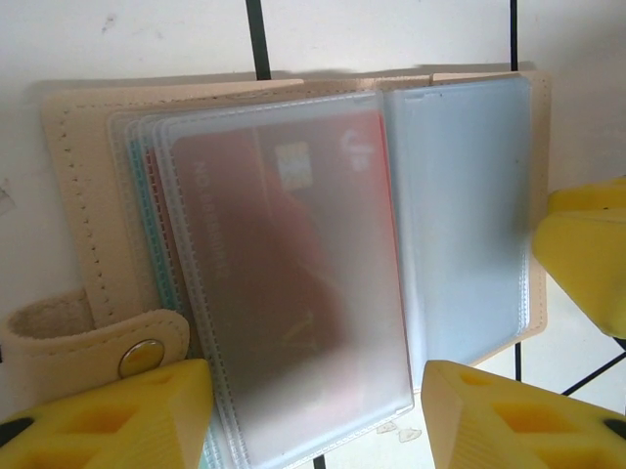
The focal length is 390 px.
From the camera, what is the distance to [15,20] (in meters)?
0.073

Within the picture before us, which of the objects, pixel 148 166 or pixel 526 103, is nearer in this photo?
pixel 148 166

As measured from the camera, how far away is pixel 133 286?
85mm

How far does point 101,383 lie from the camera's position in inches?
2.99

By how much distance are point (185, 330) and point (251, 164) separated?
0.041 m

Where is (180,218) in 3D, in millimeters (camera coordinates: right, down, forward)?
(-29, -4, 85)

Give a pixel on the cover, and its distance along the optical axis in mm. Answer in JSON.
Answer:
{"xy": [83, 195], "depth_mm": 81}

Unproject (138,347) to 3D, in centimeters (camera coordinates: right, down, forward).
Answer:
(-3.6, 2.3, 7.9)

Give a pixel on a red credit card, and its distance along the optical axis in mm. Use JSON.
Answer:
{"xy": [265, 245], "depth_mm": 93}

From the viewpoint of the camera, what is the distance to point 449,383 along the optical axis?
76 mm

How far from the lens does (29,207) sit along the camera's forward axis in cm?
7.8

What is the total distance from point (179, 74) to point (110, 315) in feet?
0.185

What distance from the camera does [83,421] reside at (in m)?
0.067

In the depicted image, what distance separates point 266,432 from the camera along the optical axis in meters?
0.104

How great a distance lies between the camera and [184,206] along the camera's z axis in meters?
0.085

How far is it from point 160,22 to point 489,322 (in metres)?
0.139

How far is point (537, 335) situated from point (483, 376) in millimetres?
114

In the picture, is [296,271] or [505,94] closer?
[296,271]

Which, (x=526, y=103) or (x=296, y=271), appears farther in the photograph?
(x=526, y=103)
